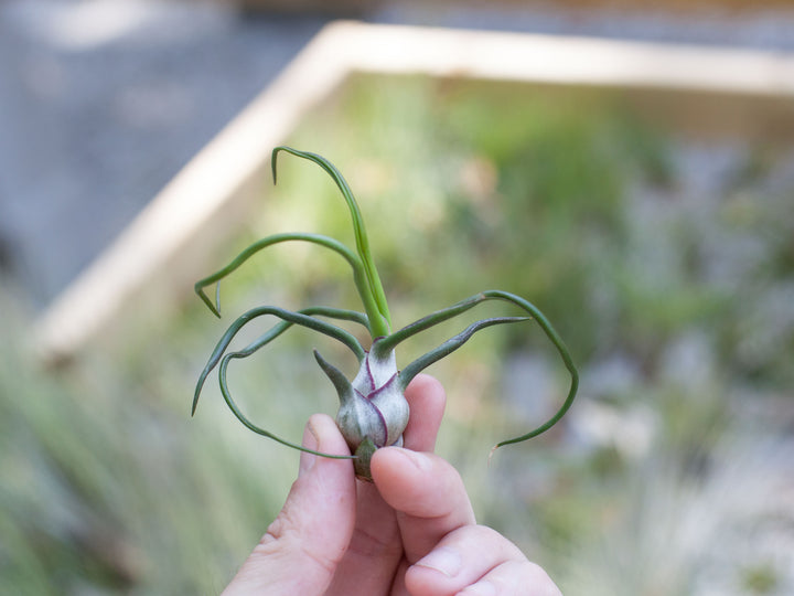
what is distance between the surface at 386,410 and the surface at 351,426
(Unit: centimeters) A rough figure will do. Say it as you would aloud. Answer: one centimetre
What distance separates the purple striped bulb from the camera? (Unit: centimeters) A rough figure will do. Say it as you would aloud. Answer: thirty-one centimetres
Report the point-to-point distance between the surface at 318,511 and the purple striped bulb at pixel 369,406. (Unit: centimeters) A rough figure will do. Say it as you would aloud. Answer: four centimetres
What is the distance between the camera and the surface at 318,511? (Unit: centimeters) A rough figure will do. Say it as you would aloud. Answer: thirty-two centimetres
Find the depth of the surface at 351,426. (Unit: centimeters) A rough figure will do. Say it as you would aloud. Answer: thirty-one centimetres
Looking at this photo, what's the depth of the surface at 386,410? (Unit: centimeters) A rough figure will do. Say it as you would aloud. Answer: thirty-one centimetres
